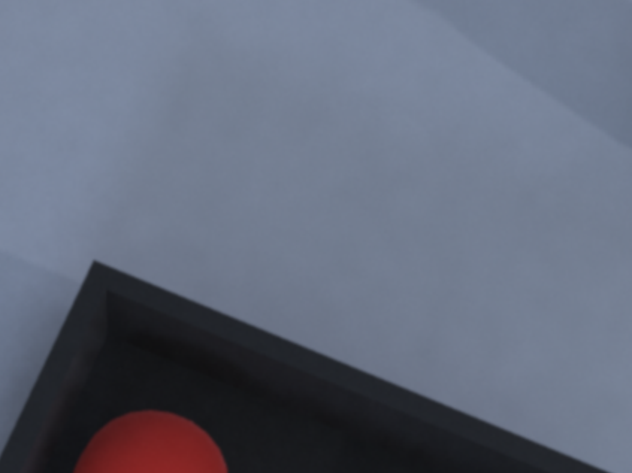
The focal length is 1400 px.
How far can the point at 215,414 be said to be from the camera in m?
0.682

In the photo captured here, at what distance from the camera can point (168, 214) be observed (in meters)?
0.722

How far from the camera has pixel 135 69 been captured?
0.748m

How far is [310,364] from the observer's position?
623mm

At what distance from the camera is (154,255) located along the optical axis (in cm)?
71.3

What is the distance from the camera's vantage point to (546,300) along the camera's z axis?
0.733 metres

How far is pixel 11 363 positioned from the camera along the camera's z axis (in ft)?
2.242

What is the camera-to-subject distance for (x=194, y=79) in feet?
2.462

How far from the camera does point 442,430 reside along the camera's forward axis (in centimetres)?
62.3
